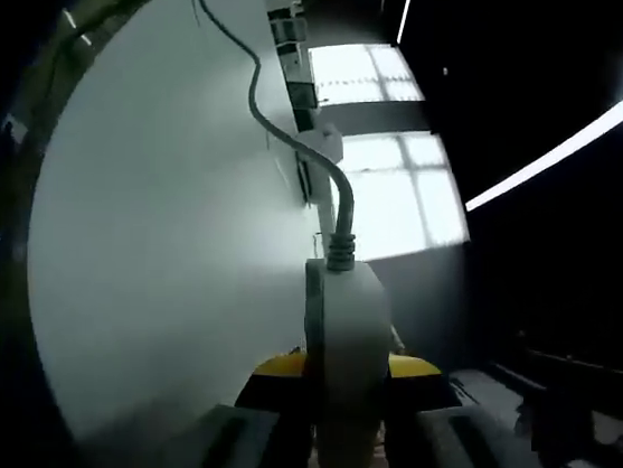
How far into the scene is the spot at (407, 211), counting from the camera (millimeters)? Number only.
2772

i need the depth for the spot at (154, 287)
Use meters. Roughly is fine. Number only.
0.10

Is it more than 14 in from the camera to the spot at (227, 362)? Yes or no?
No.

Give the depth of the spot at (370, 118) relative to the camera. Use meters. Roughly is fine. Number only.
2.99

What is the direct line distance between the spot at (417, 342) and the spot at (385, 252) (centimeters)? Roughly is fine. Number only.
123

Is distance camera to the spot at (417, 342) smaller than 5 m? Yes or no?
Yes.

